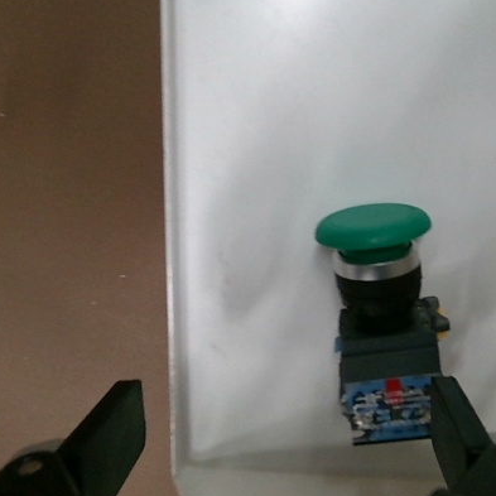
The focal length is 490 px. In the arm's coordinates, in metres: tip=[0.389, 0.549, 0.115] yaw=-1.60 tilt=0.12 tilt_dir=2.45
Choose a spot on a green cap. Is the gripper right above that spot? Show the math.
Green cap: at (374, 232)
Going straight down, the gripper lands at: (296, 346)
Offset right in the image ~ 0.027 m
Offset up in the image ~ 0.053 m
Image right, in the arm's axes = (cos(yaw), sin(yaw)) = (cos(-1.60), sin(-1.60)) = (-0.029, -1.000)
Image up, in the arm's axes = (-sin(yaw), cos(yaw)) = (1.000, -0.029)
Move = offset right * image right + offset up * image up = 0.027 * (-0.029, -1.000) + 0.053 * (1.000, -0.029) = (0.052, -0.029) m
New position = tip + move = (0.389, 0.549) + (0.052, -0.029) = (0.441, 0.520) m
Distance to move = sqrt(0.052**2 + (-0.029)**2) = 0.060 m
Lined up (within 0.02 m)? 0.060 >= 0.02, so no
